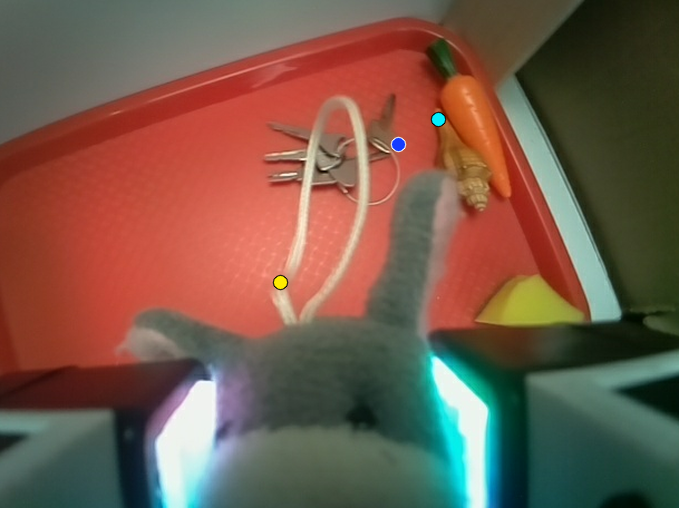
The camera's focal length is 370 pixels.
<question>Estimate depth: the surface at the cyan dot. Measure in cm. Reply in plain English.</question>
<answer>The depth is 28.2 cm.</answer>
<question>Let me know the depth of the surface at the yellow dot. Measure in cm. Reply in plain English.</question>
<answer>Around 25.7 cm.</answer>
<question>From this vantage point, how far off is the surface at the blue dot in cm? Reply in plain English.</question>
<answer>I'd estimate 28.2 cm.</answer>
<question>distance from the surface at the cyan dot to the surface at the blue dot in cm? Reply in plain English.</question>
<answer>It comes to 3.6 cm.</answer>
